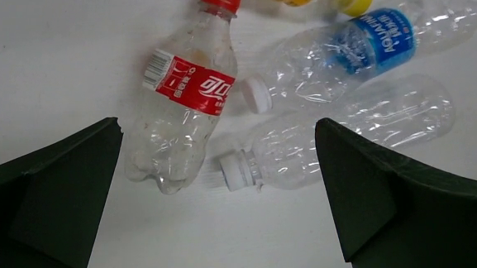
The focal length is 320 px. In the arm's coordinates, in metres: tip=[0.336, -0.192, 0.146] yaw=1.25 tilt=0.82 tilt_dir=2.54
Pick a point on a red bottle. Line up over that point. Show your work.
Red bottle: pixel (188, 109)
Where the gripper would land: (188, 100)
Offset right in the picture ≈ 0.000 m
Offset up in the picture ≈ -0.006 m
Picture right, in the arm's axes = (cos(yaw), sin(yaw)) = (cos(1.25), sin(1.25)) = (0.315, 0.949)
Picture up, in the arm's axes = (-sin(yaw), cos(yaw)) = (-0.949, 0.315)
Move = offset right × picture right + offset up × picture up = 0.000 × (0.315, 0.949) + (-0.006) × (-0.949, 0.315) = (0.006, -0.002) m
New position = tip + move = (0.336, -0.192) + (0.006, -0.002) = (0.342, -0.194) m
Distance to move = √(0.006² + (-0.002)²) = 0.006 m
Lined up to begin with (within 0.02 m)? 0.006 < 0.02, so yes
